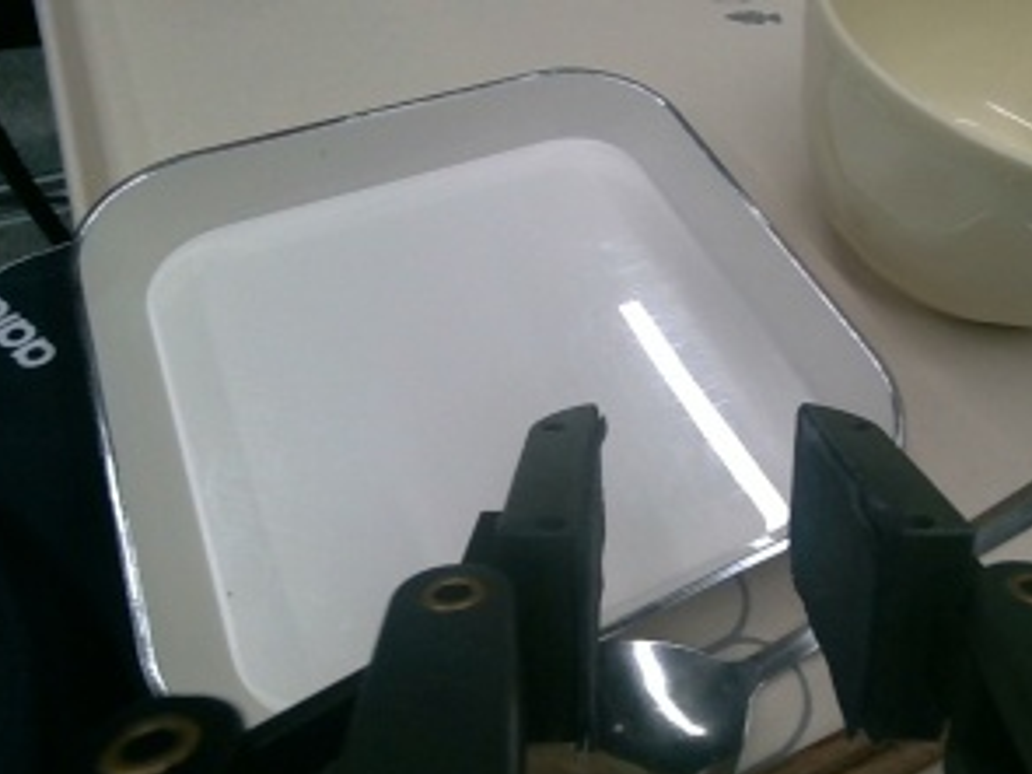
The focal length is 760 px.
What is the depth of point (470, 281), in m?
0.20
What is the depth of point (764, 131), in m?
0.24
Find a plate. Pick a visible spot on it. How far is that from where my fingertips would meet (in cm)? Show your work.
Where the fingertips would meet: pixel (692, 464), depth ≈ 11.2 cm
Plate: pixel (404, 274), depth ≈ 19.7 cm
Ahead = object depth − fingertip depth = 19.7 − 11.2 = 8.5 cm
Right of the fingertips ≈ -6.8 cm
Down from the fingertips ≈ -4.4 cm
Distance = √(ahead² + right² + down²) = √(8.5² + (-6.8)² + (-4.4)²) = 11.7 cm
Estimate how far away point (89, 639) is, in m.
0.21
